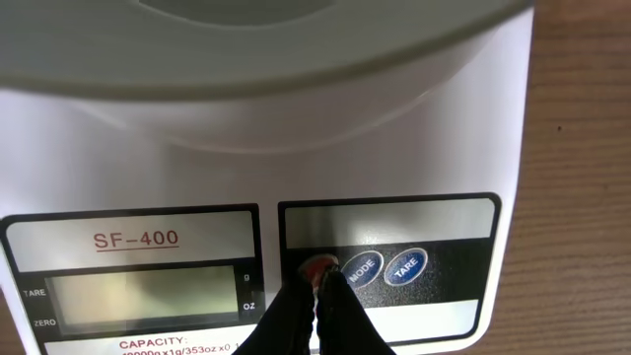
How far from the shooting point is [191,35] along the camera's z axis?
0.286 ft

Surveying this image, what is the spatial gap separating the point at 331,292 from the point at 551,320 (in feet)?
0.38

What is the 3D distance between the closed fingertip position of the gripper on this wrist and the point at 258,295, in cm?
1.8

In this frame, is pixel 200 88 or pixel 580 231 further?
pixel 580 231

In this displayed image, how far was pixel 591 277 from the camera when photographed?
133mm

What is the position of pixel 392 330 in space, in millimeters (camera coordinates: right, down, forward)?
(25, 52, 108)

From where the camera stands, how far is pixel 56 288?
0.09 m

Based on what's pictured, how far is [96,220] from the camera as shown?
86 mm

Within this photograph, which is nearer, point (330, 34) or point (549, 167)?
point (330, 34)

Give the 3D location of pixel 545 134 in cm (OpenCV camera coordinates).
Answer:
(8.5, -1.6, 11.9)

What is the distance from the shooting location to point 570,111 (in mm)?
118

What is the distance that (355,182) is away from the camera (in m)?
0.09

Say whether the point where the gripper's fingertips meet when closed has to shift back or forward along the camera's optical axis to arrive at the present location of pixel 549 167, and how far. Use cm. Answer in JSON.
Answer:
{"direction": "forward", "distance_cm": 2.6}

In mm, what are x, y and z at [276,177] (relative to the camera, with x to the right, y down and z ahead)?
(-12, 0, 88)

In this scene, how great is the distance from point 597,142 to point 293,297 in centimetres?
13.0

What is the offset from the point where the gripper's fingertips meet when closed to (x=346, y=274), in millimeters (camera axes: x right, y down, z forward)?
(10, -4, 5)

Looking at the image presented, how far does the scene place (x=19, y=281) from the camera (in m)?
0.09

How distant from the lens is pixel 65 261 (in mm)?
88

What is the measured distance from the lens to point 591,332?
13.8cm

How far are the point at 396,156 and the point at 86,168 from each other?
82mm

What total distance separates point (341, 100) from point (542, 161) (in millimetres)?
89

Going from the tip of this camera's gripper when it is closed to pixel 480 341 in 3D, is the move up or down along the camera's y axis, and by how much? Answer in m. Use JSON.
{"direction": "down", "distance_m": 0.034}

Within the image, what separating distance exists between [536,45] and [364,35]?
0.230 feet

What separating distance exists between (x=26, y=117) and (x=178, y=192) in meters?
0.04
